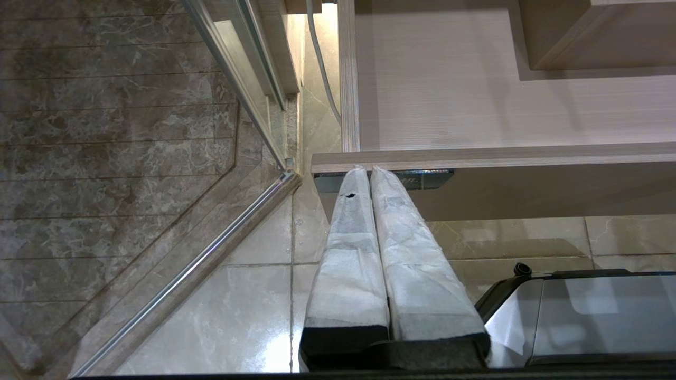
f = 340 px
From where the picture was taken, the small black label at pixel 422,180 is about 25 cm away.
Of the surface at 298,233 and the surface at 454,136, the one sitting further away is the surface at 298,233.
The depth at the surface at 441,236 is 65 cm.
In this image, the depth of the surface at 81,359 is roughly 58 cm.
